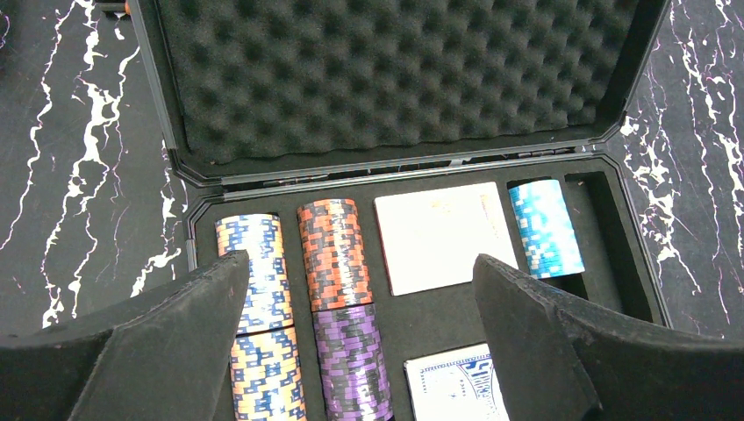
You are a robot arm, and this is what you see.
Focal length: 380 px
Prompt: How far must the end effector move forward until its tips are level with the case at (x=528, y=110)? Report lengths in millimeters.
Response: That'd be 165 mm.

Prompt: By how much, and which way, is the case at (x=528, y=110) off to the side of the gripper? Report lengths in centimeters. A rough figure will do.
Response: Roughly 13 cm right.

